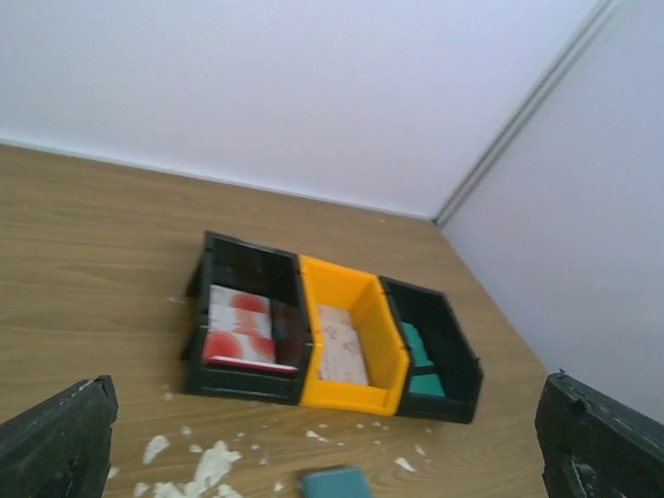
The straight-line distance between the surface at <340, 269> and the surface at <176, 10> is 393 mm.
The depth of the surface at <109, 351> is 437 mm.
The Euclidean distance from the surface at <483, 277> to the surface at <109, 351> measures 773 mm.
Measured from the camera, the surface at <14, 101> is 565 mm away.
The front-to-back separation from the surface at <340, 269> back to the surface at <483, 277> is 395 mm.
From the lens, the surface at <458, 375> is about 596 mm away.
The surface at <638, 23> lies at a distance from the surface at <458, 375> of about 688 mm.
